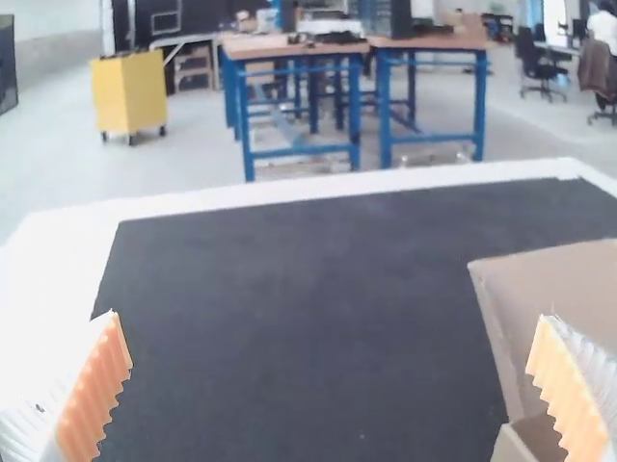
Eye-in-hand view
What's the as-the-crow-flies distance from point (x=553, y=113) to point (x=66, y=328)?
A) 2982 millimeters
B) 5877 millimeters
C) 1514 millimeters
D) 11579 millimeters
B) 5877 millimeters
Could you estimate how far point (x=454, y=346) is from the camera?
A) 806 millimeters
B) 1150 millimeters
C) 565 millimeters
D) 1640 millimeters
C) 565 millimeters
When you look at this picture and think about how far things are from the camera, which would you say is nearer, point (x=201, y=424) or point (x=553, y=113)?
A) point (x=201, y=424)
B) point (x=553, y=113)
A) point (x=201, y=424)
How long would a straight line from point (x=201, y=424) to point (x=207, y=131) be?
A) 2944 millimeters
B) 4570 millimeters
B) 4570 millimeters
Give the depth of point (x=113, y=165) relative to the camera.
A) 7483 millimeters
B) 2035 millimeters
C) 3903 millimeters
C) 3903 millimeters
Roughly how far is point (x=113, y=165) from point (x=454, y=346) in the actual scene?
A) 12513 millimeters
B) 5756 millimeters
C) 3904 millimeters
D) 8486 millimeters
C) 3904 millimeters
